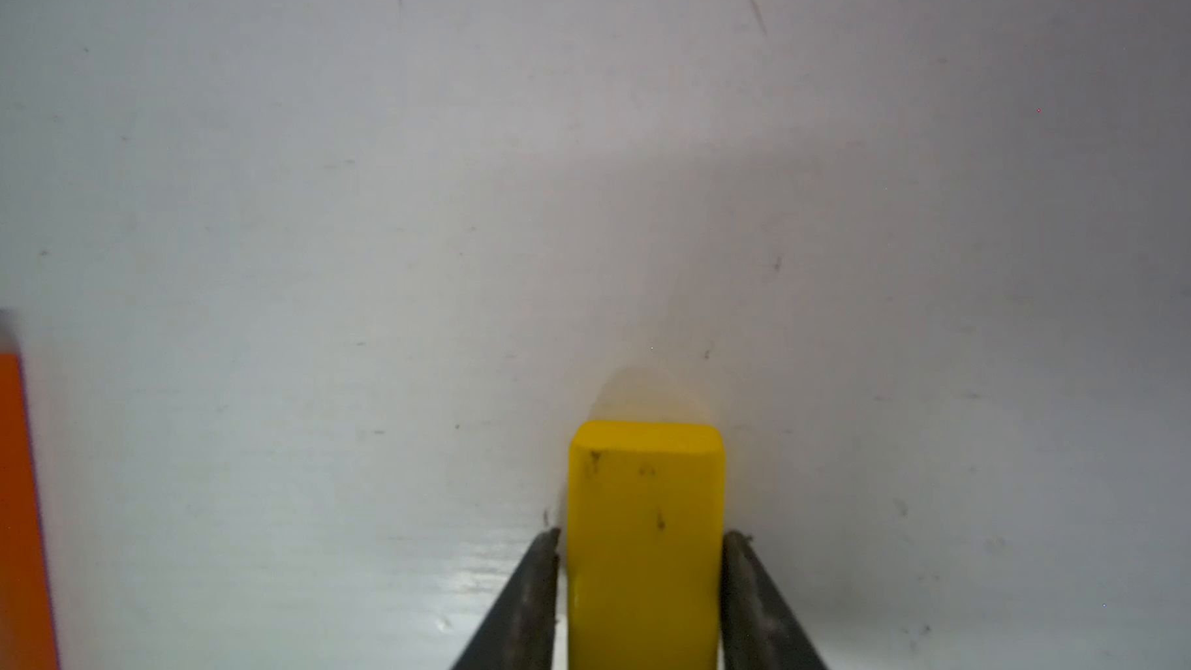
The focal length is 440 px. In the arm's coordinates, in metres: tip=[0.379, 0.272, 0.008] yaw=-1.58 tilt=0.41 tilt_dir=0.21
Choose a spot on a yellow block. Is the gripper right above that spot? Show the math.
Yellow block: at (646, 472)
Where the gripper would land: (649, 562)
Error right in the picture ≈ 0.000 m
Error up in the picture ≈ 0.025 m
Picture right, in the arm's axes = (cos(yaw), sin(yaw)) = (cos(-1.58), sin(-1.58)) = (-0.009, -1.000)
Picture up, in the arm's axes = (-sin(yaw), cos(yaw)) = (1.000, -0.009)
Move = error right × picture right + error up × picture up = 0.000 × (-0.009, -1.000) + 0.025 × (1.000, -0.009) = (0.025, 0.000) m
Target = tip + move = (0.379, 0.272) + (0.025, 0.000) = (0.404, 0.272) m
Length of the move = √(0.025² + 0.000²) = 0.025 m
Lined up (within 0.02 m)? 0.025 ≥ 0.02, so no
